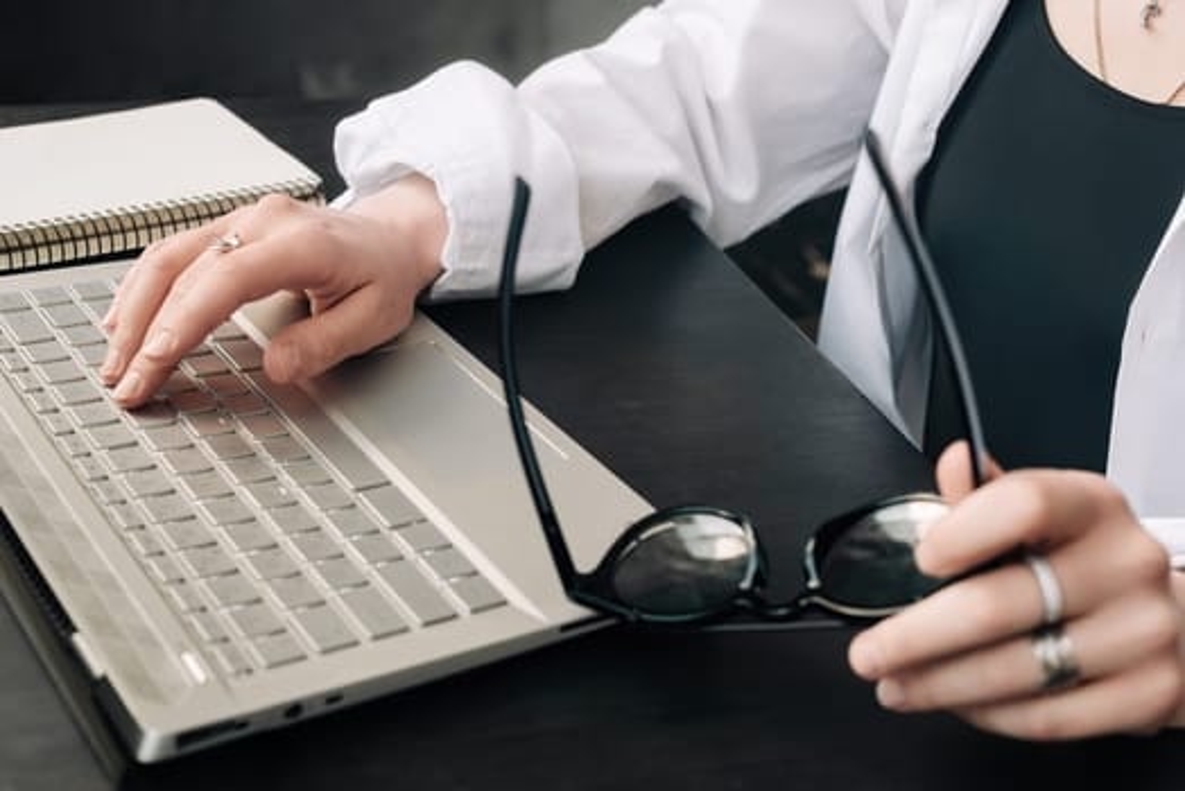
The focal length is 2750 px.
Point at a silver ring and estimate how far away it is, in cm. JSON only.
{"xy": [1045, 588], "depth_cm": 75.9}
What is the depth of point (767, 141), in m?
1.205
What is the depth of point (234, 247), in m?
0.966
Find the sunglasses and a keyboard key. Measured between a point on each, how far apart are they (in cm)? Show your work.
Sunglasses: pixel (729, 543), depth ≈ 80.8 cm
Keyboard key: pixel (417, 593), depth ≈ 82.7 cm
Difference in the image plane ≈ 9.4 cm
Depth difference = 82.7 - 80.8 = 1.9 cm
Total distance = √(difference in the image plane² + depth difference²) = √(9.4² + 1.9²) = 9.6 cm
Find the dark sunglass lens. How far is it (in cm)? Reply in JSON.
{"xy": [686, 566], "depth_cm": 80.8}
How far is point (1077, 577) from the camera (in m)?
0.762
